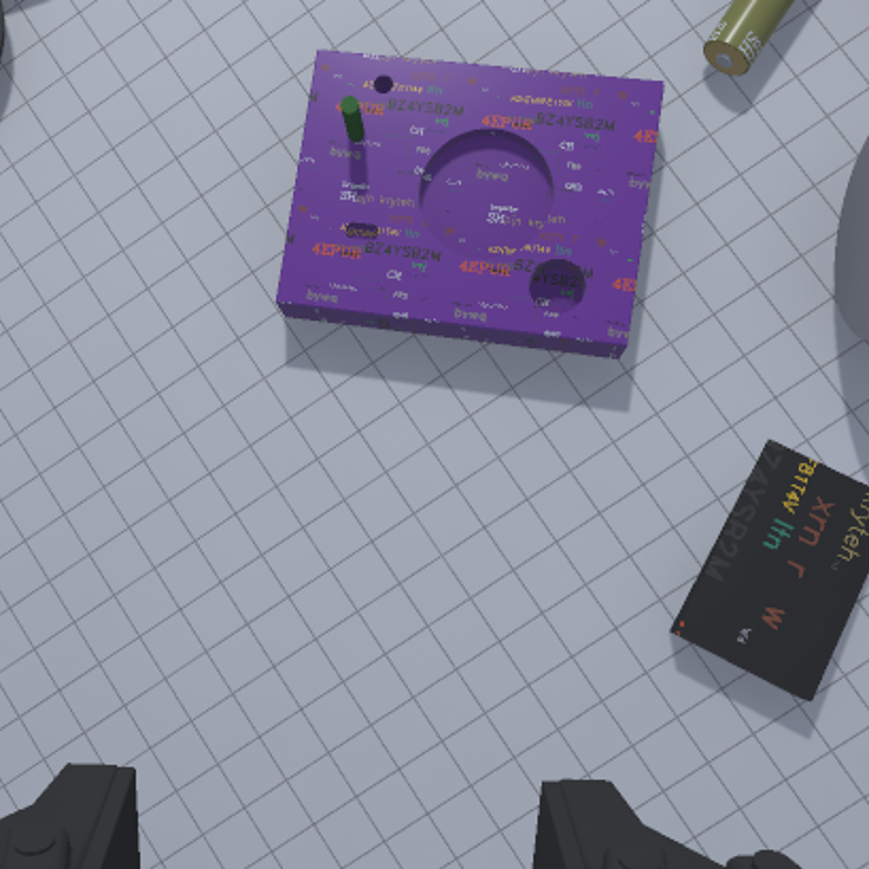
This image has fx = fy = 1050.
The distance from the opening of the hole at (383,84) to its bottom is 9 mm.
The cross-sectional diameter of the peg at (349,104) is 6 mm.
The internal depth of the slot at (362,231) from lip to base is 4 mm.
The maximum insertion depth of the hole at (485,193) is 6 mm.
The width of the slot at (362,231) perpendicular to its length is 6 mm.
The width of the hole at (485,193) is 48 mm.
